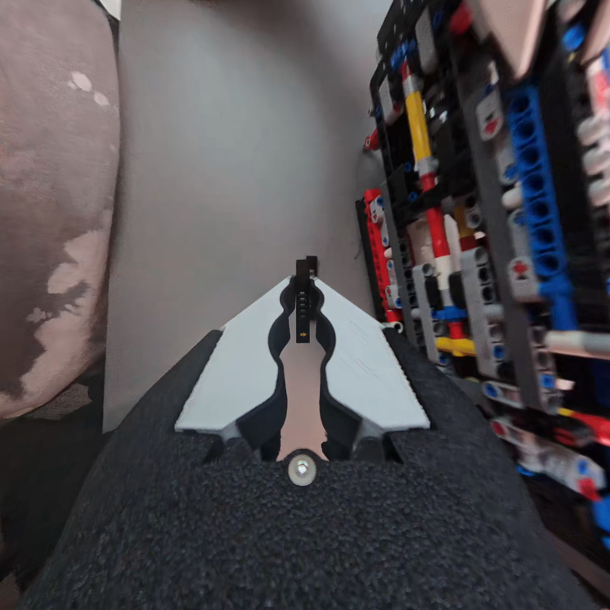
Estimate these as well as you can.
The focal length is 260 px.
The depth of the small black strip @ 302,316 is 6 inches.
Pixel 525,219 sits 3 inches from the camera.
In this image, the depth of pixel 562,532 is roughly 3 inches.
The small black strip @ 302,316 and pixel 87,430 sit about 11 inches from each other.
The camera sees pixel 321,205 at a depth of 8 inches.
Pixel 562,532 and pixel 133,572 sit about 5 inches from each other.
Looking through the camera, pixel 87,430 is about 10 inches away.
